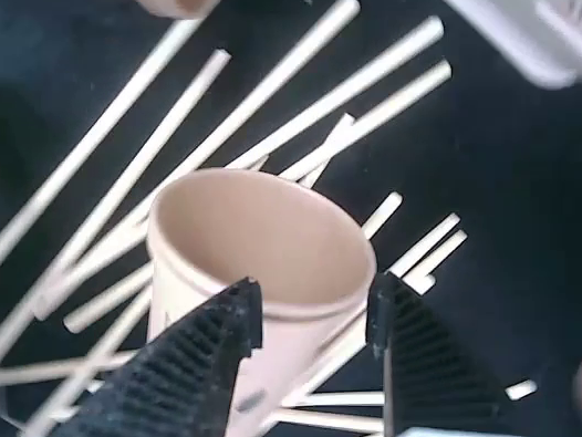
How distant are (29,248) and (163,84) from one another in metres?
0.095

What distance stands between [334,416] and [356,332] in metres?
0.052

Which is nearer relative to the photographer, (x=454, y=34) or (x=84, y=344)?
(x=454, y=34)

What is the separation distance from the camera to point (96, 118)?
197 mm

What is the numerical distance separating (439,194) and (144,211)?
0.405 ft

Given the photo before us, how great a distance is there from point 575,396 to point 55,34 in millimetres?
283

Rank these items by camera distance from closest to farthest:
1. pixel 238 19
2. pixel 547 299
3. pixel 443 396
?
pixel 443 396 < pixel 238 19 < pixel 547 299

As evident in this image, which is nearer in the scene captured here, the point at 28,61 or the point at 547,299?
the point at 28,61

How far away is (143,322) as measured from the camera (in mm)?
234

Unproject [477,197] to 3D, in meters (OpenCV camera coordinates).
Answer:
(0.077, -0.009, 0.209)

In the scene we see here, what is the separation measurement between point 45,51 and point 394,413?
17.6 centimetres

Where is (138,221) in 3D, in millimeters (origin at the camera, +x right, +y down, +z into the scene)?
(-64, 1, 212)

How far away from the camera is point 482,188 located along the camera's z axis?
207mm

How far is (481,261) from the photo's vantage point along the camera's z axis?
0.221 meters

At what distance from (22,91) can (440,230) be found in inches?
6.95

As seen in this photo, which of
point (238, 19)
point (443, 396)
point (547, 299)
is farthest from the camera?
point (547, 299)

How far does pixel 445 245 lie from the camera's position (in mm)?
218

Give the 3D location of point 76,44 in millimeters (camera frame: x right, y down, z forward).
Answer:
(-79, -64, 187)

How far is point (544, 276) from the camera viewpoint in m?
0.223

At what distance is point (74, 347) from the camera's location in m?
0.239

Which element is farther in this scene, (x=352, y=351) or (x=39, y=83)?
(x=352, y=351)

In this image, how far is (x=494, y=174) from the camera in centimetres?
20.5

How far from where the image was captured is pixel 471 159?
203 millimetres
